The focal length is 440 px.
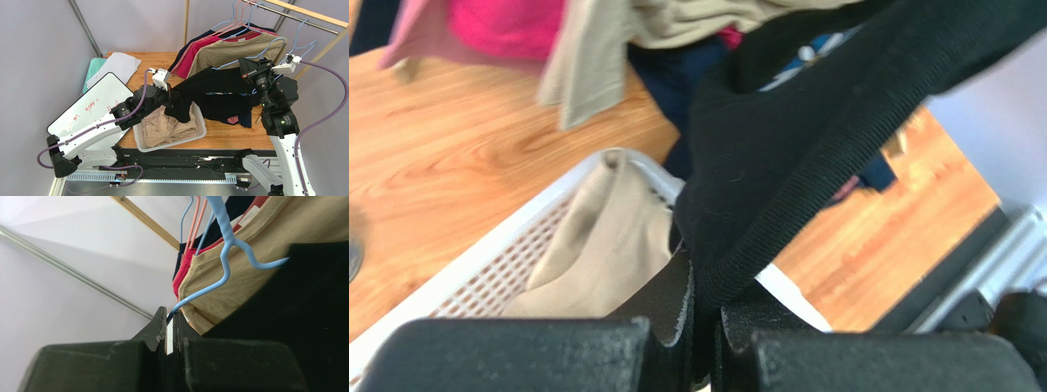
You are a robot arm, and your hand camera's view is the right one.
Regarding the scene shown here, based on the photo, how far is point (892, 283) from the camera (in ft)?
1.74

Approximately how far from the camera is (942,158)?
0.64 m

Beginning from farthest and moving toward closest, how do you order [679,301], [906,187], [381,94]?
[906,187], [381,94], [679,301]

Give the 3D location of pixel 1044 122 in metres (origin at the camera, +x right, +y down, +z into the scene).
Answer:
(0.477, -0.102, 0.591)

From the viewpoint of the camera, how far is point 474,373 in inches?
1.26

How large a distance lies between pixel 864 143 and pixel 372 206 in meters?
0.45

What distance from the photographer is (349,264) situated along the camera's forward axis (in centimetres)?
35.9

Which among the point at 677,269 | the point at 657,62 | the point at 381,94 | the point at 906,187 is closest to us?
the point at 677,269

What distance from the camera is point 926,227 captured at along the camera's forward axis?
58.1cm

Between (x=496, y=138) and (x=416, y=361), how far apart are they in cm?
46.3

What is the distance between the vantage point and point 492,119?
458mm

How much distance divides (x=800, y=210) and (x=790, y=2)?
50.2 centimetres

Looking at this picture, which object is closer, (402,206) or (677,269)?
(677,269)

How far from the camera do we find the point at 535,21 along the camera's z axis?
1.031ft

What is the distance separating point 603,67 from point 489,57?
0.10m

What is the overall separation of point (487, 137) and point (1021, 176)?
2.394 ft

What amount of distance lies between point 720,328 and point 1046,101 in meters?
0.70

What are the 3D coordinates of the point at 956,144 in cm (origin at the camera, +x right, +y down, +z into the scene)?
(41.7, -8.3, 69.7)

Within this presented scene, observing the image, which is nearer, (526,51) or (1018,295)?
(526,51)

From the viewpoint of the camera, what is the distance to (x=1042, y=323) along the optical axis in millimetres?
391

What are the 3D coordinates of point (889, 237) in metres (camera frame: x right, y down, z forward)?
(0.242, 0.052, 0.555)

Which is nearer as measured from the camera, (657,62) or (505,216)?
(505,216)

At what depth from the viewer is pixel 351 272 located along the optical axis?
0.36 metres
